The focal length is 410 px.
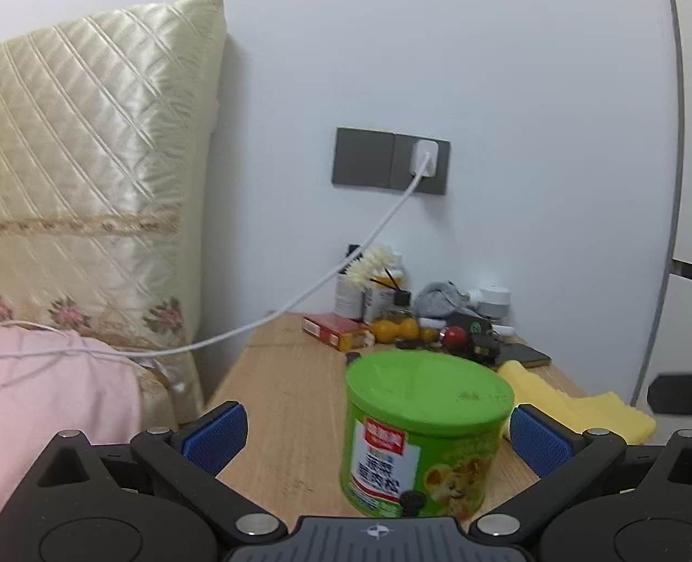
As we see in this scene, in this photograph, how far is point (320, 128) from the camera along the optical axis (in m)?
0.570

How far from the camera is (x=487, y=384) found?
22.9cm

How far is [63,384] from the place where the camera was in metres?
0.335

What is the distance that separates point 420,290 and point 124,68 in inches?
21.22

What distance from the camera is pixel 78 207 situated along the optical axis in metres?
0.449

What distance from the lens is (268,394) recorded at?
35.4 centimetres

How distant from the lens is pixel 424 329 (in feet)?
1.670

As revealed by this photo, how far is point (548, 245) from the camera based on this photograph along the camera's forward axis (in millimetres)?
596

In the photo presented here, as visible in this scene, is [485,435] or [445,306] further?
[445,306]

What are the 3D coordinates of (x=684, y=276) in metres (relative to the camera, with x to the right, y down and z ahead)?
(0.604, -0.020, 0.550)

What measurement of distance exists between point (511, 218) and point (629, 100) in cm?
33.1

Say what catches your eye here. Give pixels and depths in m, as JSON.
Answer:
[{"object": "green container", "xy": [426, 433], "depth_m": 0.183}, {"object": "wooden nightstand", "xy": [294, 395], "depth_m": 0.355}]

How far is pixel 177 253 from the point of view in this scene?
0.498 m

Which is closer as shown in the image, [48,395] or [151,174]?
[48,395]

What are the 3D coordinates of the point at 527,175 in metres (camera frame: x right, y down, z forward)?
(0.278, -0.168, 0.576)

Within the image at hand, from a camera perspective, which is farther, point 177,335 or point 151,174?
point 177,335

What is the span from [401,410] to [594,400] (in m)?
0.274

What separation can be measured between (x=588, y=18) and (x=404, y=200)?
0.487 m
